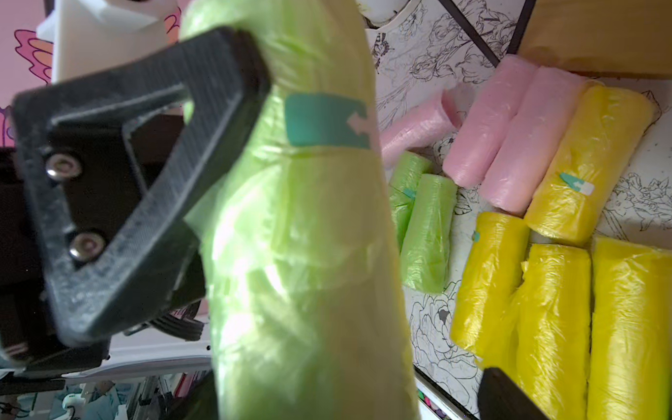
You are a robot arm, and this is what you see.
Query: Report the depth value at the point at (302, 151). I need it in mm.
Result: Looks like 66 millimeters.
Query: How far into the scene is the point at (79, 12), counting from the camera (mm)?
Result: 124 millimeters, roughly.
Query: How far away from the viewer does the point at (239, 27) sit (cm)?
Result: Roughly 6.8 centimeters from the viewpoint.
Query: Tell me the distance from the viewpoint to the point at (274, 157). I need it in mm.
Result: Roughly 67 millimeters from the viewpoint.
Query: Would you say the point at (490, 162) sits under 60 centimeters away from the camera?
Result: Yes.
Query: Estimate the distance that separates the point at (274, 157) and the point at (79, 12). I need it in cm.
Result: Best guess: 11.5 centimeters.
